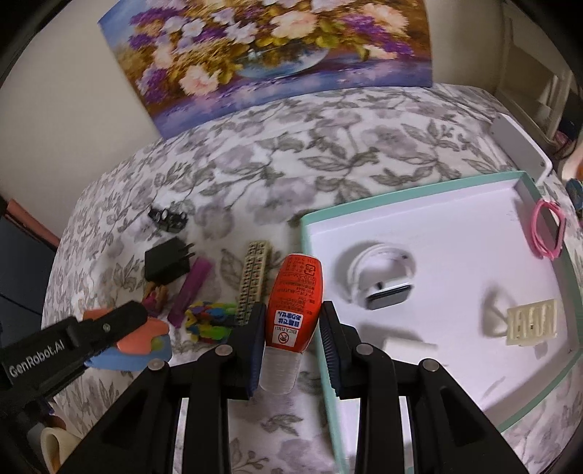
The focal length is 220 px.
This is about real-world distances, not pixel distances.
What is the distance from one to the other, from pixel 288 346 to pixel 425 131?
310mm

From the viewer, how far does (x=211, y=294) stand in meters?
0.215

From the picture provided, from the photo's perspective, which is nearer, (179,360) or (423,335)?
(423,335)

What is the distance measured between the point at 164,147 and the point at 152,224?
22.3cm

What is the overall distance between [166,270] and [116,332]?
0.124 meters

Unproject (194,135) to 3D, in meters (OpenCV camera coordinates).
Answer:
(-0.190, -0.228, 0.372)

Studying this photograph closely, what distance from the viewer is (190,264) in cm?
23.7

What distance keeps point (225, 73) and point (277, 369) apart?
0.447 meters

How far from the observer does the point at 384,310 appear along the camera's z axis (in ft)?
0.541

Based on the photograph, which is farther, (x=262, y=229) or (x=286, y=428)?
(x=262, y=229)

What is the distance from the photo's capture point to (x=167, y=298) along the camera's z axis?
225 mm

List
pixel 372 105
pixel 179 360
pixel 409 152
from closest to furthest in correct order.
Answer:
pixel 179 360
pixel 409 152
pixel 372 105

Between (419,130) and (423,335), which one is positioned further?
(419,130)

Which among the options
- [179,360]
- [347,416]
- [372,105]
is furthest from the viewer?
[372,105]

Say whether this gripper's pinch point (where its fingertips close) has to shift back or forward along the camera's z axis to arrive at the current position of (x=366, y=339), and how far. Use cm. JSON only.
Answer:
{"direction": "forward", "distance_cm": 3.0}

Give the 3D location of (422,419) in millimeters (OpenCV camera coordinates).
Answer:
(44, 57, 49)

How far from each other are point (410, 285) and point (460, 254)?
79mm

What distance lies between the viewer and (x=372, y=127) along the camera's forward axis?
0.256 m

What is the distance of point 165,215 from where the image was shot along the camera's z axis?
0.241 meters

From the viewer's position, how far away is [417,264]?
0.172m

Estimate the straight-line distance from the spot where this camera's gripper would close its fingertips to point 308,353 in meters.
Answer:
0.063

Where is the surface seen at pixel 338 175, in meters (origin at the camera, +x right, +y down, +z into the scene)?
(0.053, -0.083, 0.232)

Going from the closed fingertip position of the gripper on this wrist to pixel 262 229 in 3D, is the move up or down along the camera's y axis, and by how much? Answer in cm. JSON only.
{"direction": "up", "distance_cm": 5.8}

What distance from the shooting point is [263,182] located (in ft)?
0.836

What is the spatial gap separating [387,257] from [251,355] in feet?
0.480

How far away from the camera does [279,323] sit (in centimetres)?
11.0

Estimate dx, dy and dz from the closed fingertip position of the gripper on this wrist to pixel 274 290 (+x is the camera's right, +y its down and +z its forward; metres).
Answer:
(-0.009, -0.015, -0.010)
